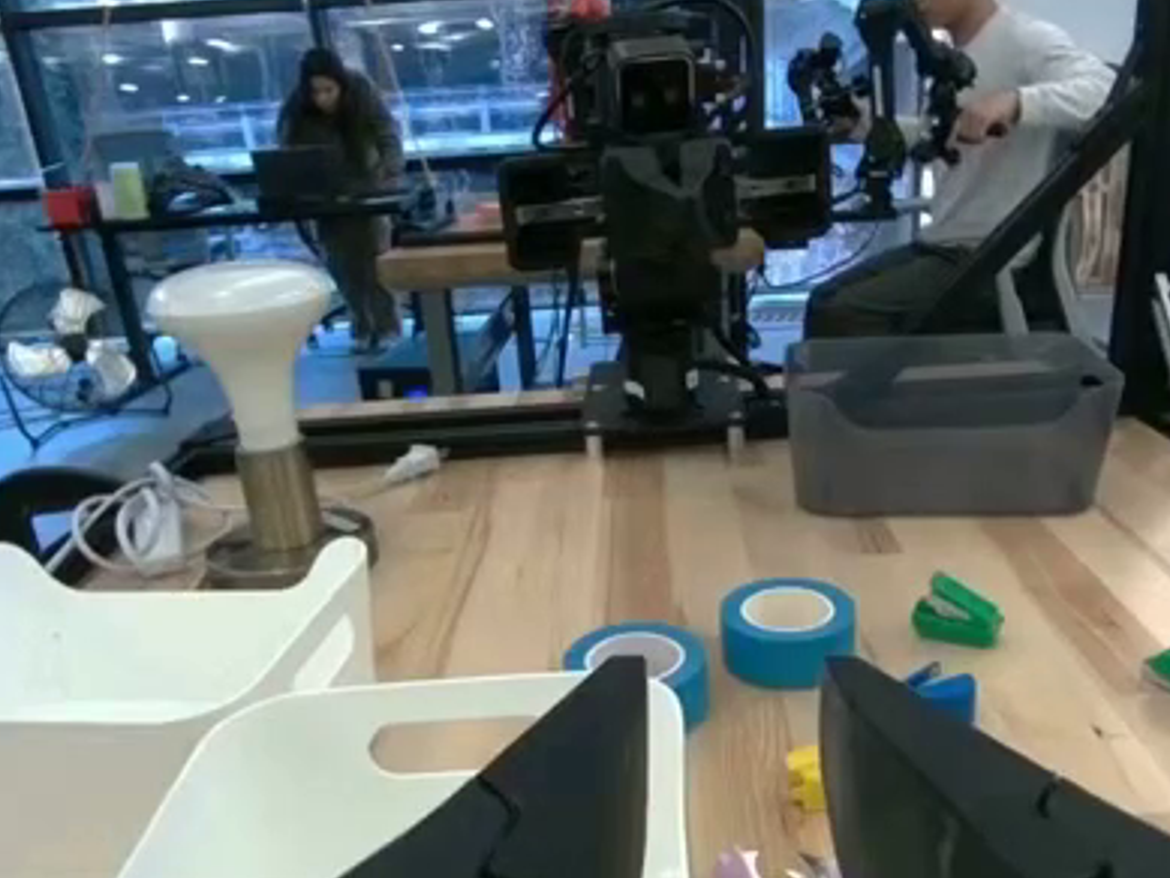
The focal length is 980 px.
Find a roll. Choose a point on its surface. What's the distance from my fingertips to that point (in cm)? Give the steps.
Where the fingertips would meet: pixel (740, 698), depth: about 11.0 cm
Roll: pixel (786, 623), depth: about 44.7 cm
Ahead = object depth - fingertip depth = 44.7 - 11.0 = 33.7 cm
Right of the fingertips: about 5.2 cm
Down from the fingertips: about 2.5 cm
Straight-line distance = sqrt(ahead^2 + right^2 + down^2) = sqrt(33.7^2 + 5.2^2 + 2.5^2) = 34.2 cm
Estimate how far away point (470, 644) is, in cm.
48.6
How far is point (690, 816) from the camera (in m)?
0.356
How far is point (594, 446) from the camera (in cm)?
73.9
